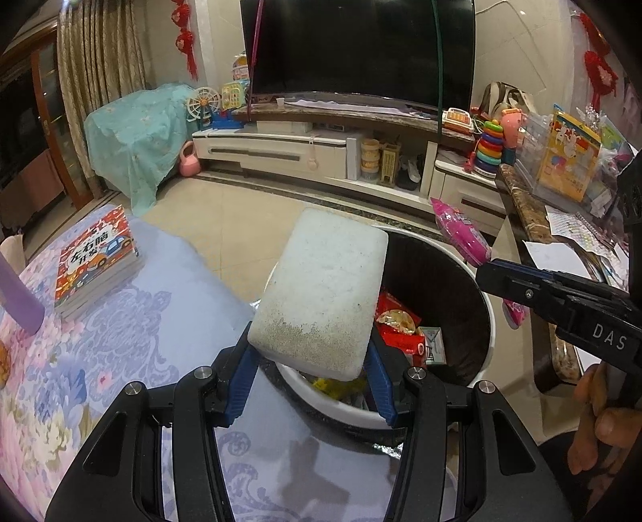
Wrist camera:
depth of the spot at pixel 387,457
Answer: Approx. 13.4 cm.
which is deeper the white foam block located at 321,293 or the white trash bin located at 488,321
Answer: The white trash bin.
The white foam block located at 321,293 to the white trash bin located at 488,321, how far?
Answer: Approx. 16.6 cm.
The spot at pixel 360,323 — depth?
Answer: Approx. 9.7 cm.
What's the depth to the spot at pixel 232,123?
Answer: Approx. 132.8 cm.
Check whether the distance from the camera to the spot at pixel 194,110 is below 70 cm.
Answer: No.
